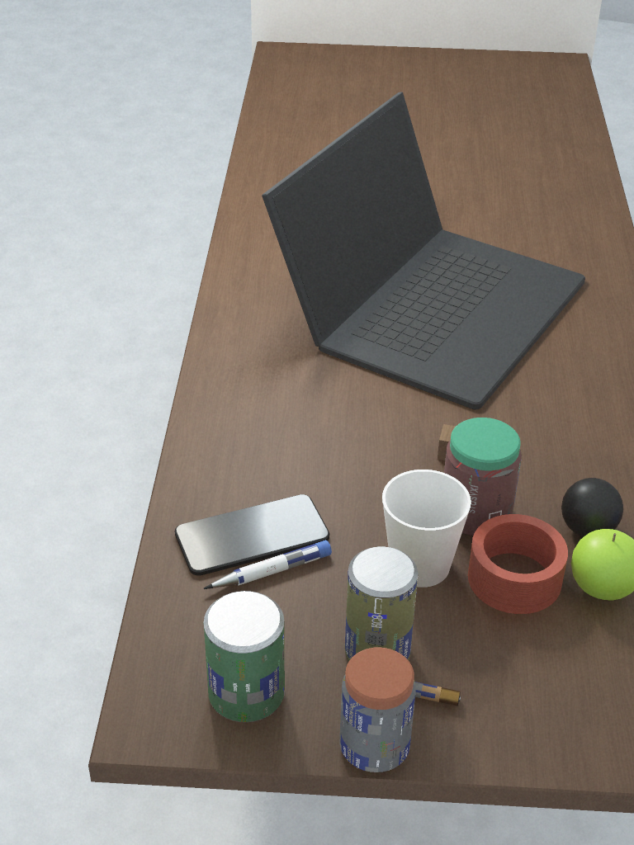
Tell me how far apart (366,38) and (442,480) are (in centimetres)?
135.0

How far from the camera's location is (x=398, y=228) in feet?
5.812

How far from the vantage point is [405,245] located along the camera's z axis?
5.865 ft

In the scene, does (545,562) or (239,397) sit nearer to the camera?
(545,562)

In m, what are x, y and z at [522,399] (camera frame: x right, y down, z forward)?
(0.260, -0.029, 1.572)

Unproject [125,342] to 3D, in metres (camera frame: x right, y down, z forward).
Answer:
(-0.435, -0.183, 2.835)

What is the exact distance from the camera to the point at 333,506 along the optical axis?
1.417m

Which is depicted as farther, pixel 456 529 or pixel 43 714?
pixel 43 714

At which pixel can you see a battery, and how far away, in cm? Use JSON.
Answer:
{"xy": [437, 694], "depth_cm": 119.9}

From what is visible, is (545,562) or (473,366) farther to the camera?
(473,366)

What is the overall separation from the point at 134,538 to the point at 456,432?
1.143 m

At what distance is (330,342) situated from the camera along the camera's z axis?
5.382ft

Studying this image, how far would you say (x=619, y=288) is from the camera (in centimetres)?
177.0

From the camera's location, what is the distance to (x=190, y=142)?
11.768ft

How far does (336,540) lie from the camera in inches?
54.16

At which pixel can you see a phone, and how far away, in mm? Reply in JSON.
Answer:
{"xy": [250, 534], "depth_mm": 1369}

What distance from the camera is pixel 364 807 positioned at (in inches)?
75.38

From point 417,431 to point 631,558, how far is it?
0.341 meters

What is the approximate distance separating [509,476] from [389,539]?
14.8 centimetres
